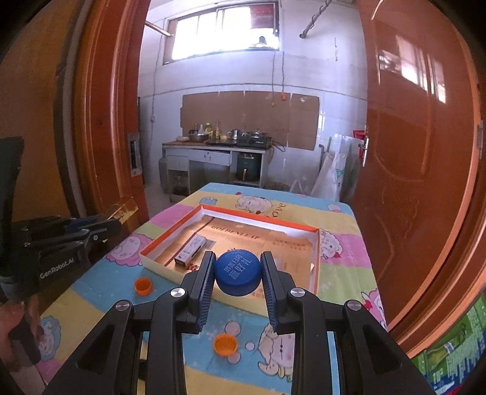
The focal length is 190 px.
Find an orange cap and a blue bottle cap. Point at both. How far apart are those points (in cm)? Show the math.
Orange cap: at (225, 343), depth ≈ 18.6 cm
Blue bottle cap: at (237, 269), depth ≈ 10.6 cm
Gap in the image plane ≈ 13.1 cm
Depth gap = 18.6 - 10.6 = 8.0 cm
Total distance = √(gap in the image plane² + depth gap²) = √(13.1² + 8.0²) = 15.3 cm
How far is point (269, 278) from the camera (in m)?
0.092
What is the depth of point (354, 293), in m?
0.259
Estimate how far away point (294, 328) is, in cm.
6.5
